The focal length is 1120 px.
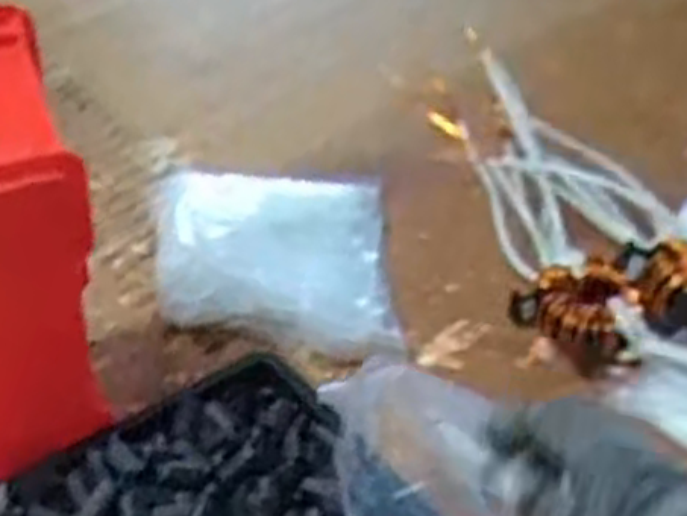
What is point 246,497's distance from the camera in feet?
2.151

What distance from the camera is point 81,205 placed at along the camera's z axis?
22.82 inches

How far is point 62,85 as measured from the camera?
1024 mm

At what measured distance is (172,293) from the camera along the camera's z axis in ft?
2.721

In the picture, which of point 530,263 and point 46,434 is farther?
point 530,263

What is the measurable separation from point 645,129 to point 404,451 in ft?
2.156

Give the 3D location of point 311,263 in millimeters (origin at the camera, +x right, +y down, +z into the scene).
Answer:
(-25, 4, 880)

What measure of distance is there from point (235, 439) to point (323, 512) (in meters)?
0.074

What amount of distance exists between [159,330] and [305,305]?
0.111 m

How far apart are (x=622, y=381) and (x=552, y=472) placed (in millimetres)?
341

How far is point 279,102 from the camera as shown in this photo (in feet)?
3.622

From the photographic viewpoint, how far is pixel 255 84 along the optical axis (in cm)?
111.7

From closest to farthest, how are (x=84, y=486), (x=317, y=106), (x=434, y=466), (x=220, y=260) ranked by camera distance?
(x=84, y=486) < (x=434, y=466) < (x=220, y=260) < (x=317, y=106)

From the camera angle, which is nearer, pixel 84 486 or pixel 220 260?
pixel 84 486

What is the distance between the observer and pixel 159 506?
63.6 cm

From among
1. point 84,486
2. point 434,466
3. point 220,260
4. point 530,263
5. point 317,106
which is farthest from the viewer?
point 317,106

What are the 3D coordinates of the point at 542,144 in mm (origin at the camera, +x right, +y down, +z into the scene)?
(165, -94, 941)

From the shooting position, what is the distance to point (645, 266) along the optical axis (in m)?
0.890

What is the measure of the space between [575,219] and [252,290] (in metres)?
0.284

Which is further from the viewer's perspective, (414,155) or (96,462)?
(414,155)

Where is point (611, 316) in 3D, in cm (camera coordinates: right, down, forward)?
(20.5, 4.5, 87.0)

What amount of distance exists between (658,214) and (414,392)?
1.180 ft

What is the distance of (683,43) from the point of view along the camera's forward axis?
49.12 inches
